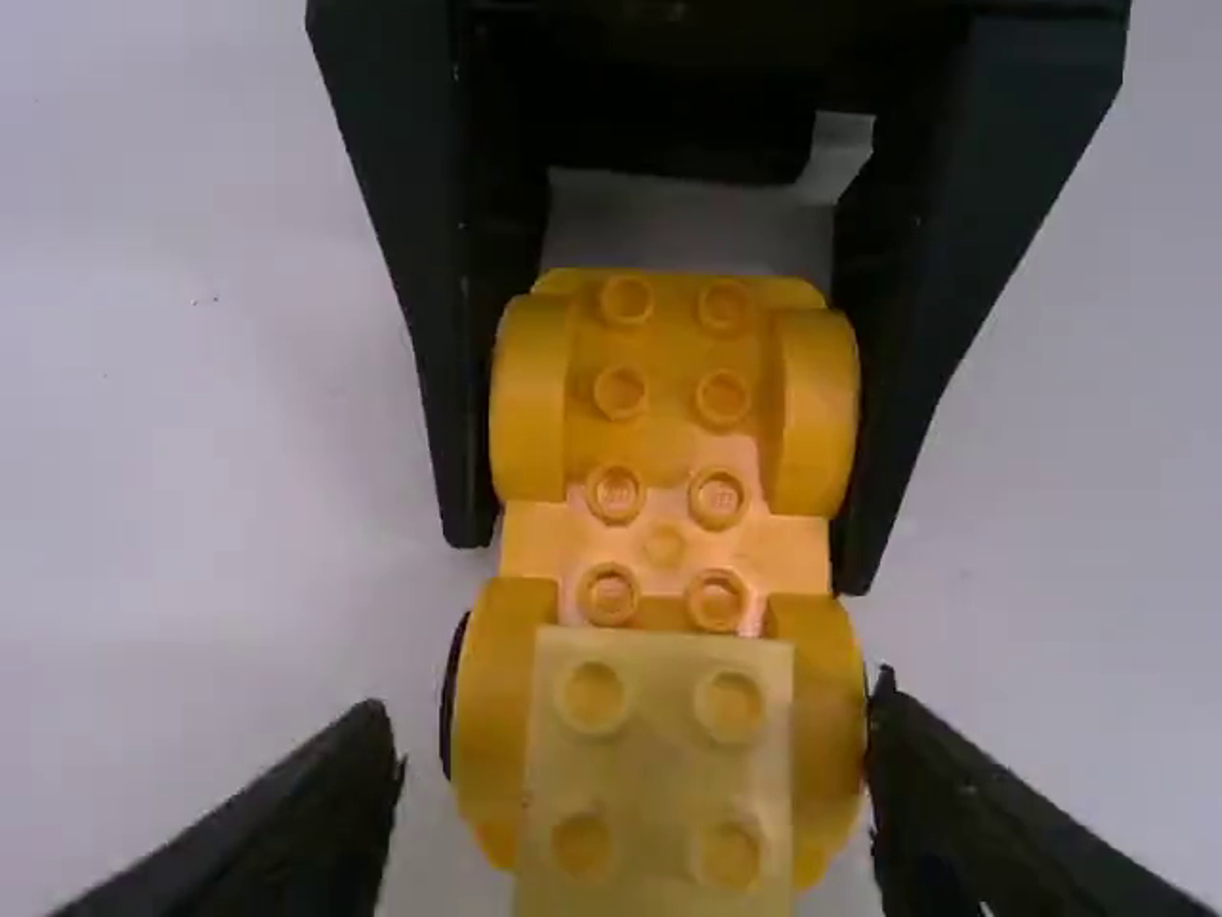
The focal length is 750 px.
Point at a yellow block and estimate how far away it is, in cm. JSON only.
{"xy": [655, 803], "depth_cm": 8.5}
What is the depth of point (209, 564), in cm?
13.7
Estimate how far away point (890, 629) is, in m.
0.133
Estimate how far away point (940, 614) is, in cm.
13.4
